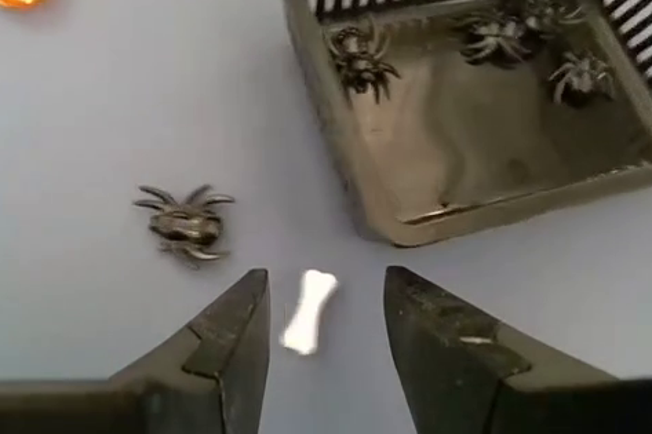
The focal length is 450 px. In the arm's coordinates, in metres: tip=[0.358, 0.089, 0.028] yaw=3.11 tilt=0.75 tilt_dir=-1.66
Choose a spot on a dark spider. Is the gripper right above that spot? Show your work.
Dark spider: at (185, 218)
Going straight down, the gripper lands at: (310, 317)
Error right in the image ≈ -0.040 m
Error up in the image ≈ 0.031 m
Image right, in the arm's axes = (cos(yaw), sin(yaw)) = (cos(3.11), sin(3.11)) = (-1.000, 0.032)
Image up, in the arm's axes = (-sin(yaw), cos(yaw)) = (-0.032, -1.000)
Move = error right × image right + error up × image up = -0.040 × (-1.000, 0.032) + 0.031 × (-0.032, -1.000) = (0.039, -0.032) m
New position = tip + move = (0.358, 0.089) + (0.039, -0.032) = (0.397, 0.057) m
Distance to move = √(0.039² + (-0.032)²) = 0.050 m
Lined up (within 0.02 m)? 0.050 ≥ 0.02, so no
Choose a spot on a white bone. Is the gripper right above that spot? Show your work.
White bone: at (309, 310)
Going straight down, the gripper lands at: (310, 317)
Error right in the image ≈ -0.001 m
Error up in the image ≈ 0.003 m
Image right, in the arm's axes = (cos(yaw), sin(yaw)) = (cos(3.11), sin(3.11)) = (-1.000, 0.032)
Image up, in the arm's axes = (-sin(yaw), cos(yaw)) = (-0.032, -1.000)
Move = error right × image right + error up × image up = -0.001 × (-1.000, 0.032) + 0.003 × (-0.032, -1.000) = (0.001, -0.003) m
New position = tip + move = (0.358, 0.089) + (0.001, -0.003) = (0.359, 0.086) m
Distance to move = √(0.001² + (-0.003)²) = 0.003 m
Lined up (within 0.02 m)? 0.003 < 0.02, so yes
